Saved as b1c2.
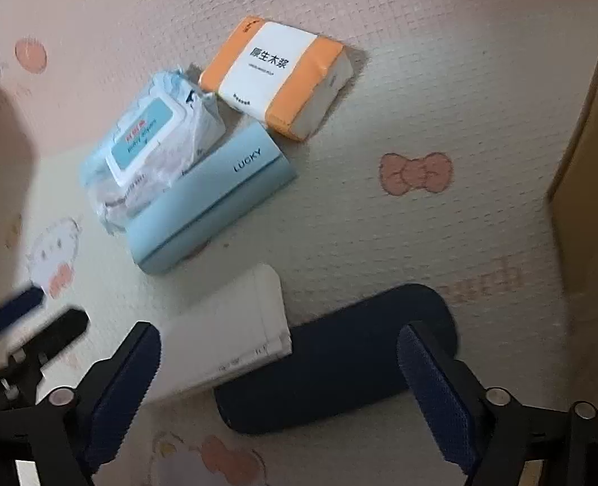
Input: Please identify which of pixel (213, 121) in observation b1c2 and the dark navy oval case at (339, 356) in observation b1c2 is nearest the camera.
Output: The dark navy oval case at (339, 356) in observation b1c2.
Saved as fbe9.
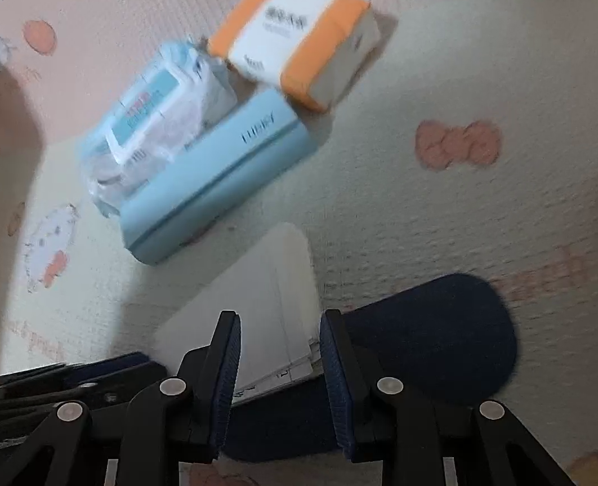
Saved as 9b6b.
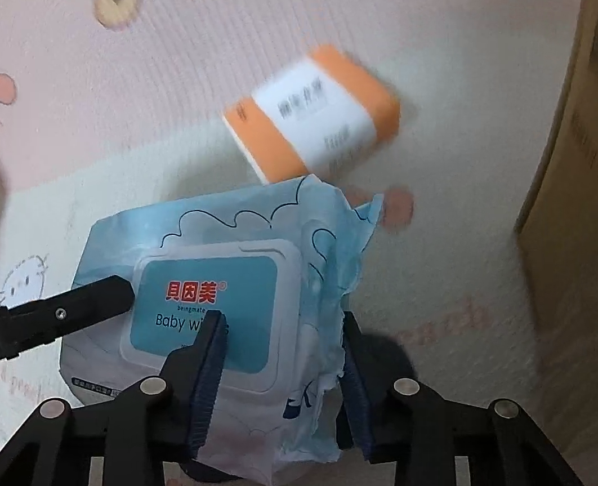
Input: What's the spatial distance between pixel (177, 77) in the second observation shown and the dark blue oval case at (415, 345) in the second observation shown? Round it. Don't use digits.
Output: Twenty-seven centimetres.
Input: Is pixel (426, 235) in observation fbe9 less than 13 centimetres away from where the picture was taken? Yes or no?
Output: No.
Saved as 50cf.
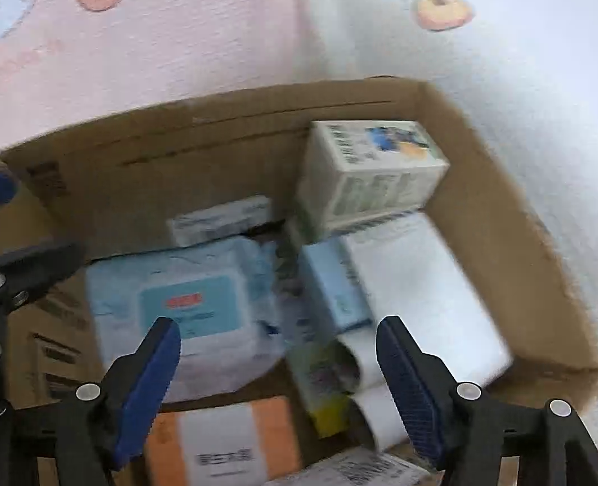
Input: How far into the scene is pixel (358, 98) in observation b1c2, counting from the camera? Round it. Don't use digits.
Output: Twenty-eight centimetres.
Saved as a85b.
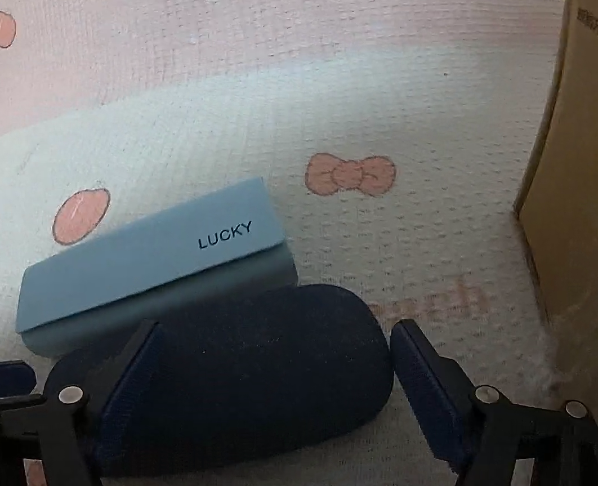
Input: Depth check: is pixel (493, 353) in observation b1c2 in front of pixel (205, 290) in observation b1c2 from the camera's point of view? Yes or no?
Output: Yes.
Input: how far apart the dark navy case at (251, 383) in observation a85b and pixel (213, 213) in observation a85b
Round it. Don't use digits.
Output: Seven centimetres.
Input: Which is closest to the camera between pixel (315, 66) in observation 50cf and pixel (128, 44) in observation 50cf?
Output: Pixel (128, 44) in observation 50cf.
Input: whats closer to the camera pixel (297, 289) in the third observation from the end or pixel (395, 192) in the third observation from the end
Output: Pixel (297, 289) in the third observation from the end.
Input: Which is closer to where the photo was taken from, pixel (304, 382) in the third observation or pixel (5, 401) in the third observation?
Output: Pixel (304, 382) in the third observation.
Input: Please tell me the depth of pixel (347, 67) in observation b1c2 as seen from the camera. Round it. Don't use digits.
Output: Twenty-seven centimetres.
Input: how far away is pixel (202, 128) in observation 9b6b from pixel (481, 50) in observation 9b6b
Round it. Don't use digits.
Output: Twenty-nine centimetres.
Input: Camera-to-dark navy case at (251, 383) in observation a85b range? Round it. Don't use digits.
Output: Eleven centimetres.
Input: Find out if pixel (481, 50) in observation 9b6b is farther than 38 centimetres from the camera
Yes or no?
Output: No.
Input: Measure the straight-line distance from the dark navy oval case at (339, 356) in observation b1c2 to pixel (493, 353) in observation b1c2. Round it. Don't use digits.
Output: Ten centimetres.
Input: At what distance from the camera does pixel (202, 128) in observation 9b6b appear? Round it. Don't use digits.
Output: Thirty-four centimetres.
